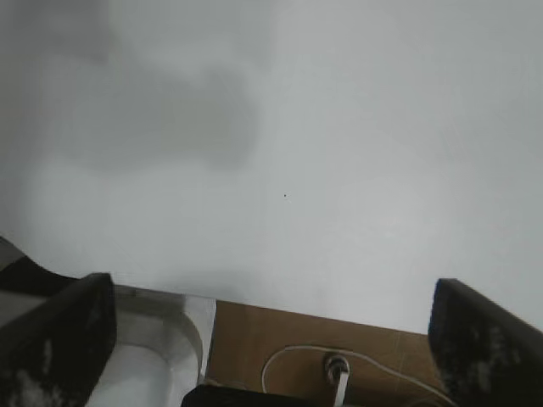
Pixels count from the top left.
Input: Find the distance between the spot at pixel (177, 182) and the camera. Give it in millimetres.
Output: I'd say 278 mm.
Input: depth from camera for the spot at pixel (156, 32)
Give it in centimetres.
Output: 27.2 cm or so.
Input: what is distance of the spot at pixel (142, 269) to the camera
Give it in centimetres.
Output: It's roughly 28.0 cm from the lens.
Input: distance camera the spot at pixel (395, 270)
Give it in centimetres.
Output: That's 28.4 cm.
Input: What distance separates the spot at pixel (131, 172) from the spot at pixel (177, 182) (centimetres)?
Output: 3.0 cm
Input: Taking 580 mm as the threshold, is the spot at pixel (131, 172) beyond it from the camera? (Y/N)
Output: N
